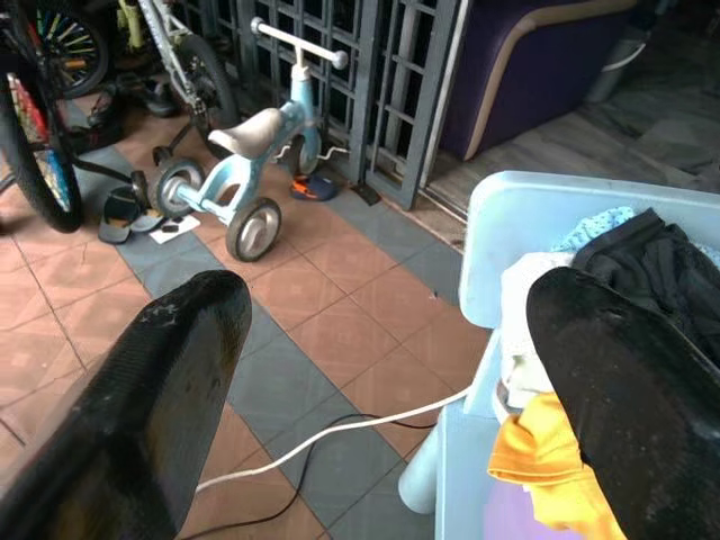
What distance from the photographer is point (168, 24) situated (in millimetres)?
1366

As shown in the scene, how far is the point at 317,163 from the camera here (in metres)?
1.46

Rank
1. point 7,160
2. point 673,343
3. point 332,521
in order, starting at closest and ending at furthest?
point 673,343 < point 332,521 < point 7,160

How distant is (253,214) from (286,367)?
1.237 feet

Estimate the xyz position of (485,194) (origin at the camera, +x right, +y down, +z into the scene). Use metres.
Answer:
(0.115, -0.072, 0.433)

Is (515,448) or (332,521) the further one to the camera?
(332,521)

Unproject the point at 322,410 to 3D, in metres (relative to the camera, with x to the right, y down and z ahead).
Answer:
(-0.087, 0.293, 0.955)

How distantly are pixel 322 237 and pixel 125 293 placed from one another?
20.26 inches

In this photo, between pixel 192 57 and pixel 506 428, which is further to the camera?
pixel 192 57

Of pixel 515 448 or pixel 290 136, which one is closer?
pixel 515 448

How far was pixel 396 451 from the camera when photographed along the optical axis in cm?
90.9

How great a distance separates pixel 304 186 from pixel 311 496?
0.85m

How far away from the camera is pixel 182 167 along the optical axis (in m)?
1.21

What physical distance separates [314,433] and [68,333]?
603 mm

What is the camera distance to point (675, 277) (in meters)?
0.37

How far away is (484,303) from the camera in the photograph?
497 millimetres

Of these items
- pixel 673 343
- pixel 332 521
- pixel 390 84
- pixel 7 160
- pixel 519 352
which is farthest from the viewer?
pixel 390 84

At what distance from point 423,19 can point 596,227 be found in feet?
3.05

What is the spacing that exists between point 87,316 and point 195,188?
0.42m

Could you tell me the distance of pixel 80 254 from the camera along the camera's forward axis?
115.9cm

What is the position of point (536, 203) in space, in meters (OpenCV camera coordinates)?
(0.162, -0.063, 0.428)

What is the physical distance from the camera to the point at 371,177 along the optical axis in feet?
4.64

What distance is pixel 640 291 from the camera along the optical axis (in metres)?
0.36
